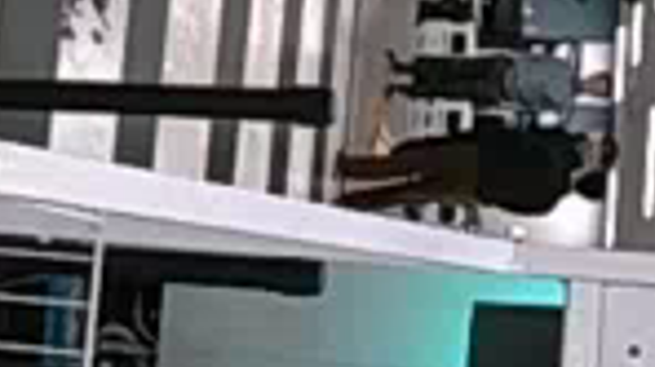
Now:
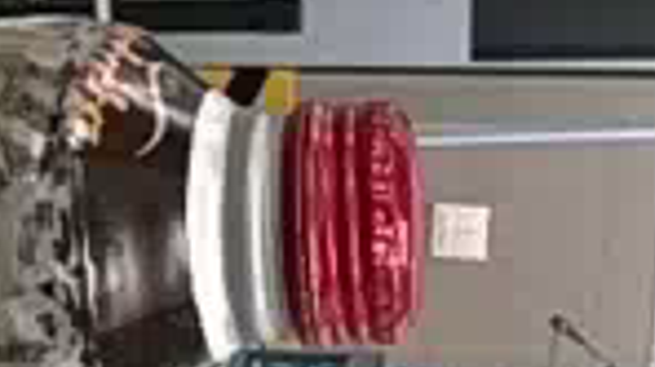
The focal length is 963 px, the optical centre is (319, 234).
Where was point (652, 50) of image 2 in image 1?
out of view
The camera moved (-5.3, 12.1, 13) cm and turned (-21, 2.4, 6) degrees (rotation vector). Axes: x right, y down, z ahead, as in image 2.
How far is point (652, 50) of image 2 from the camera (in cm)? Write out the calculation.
In image 1: out of view, so can't triangulate
Estimated depth ≈ 134.7 cm
